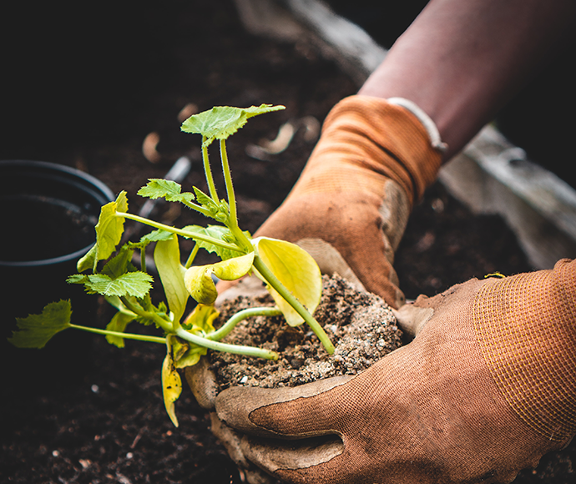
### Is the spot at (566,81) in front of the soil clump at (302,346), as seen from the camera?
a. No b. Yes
a

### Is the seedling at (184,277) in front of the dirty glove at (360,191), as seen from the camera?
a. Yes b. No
a

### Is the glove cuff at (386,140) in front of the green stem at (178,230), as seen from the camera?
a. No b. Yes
a

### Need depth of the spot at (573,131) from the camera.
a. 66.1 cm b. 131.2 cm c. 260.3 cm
a

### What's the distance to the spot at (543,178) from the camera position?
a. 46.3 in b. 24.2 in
b

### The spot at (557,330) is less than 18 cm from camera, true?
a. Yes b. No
b

